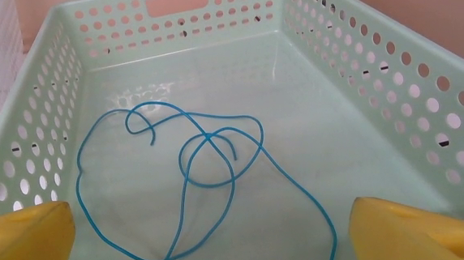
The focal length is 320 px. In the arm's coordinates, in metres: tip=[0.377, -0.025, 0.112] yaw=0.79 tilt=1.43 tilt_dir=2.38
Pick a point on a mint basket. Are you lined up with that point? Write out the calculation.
Mint basket: pixel (180, 2)
Where the gripper would land if it went straight down: below the picture
Offset right in the picture ≈ -0.031 m
Offset up in the picture ≈ 0.277 m
Picture right, in the arm's axes = (cos(yaw), sin(yaw)) = (cos(0.79), sin(0.79)) = (0.704, 0.710)
Picture up, in the arm's axes = (-sin(yaw), cos(yaw)) = (-0.710, 0.704)
Move = offset right × picture right + offset up × picture up = -0.031 × (0.704, 0.710) + 0.277 × (-0.710, 0.704) = (-0.218, 0.173) m
Target = tip + move = (0.377, -0.025) + (-0.218, 0.173) = (0.159, 0.148) m
Distance to move = √((-0.218)² + 0.173²) = 0.278 m
Lined up (within 0.02 m)? 0.278 ≥ 0.02, so no
